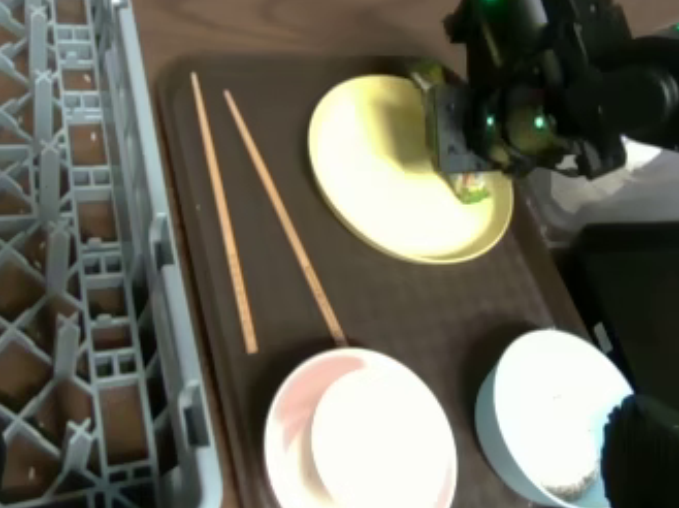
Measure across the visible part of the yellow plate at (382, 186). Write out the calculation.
Physical size ≈ 18.4 cm
Opposite edges: (322, 98), (480, 255)
Size in pixels = sqrt((480 - 322)^2 + (255 - 98)^2) = 223 px
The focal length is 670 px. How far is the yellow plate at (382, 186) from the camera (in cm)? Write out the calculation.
Depth = focal length * physical size / size in pixels = 670 * 18.4 / 223 = 55.3 cm
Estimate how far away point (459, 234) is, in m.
0.555
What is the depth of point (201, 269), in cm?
46.8
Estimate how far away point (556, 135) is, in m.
0.393
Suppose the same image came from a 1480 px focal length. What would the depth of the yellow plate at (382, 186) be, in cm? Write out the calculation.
Depth = focal length * physical size / size in pixels = 1480 * 18.4 / 223 = 122.1 cm
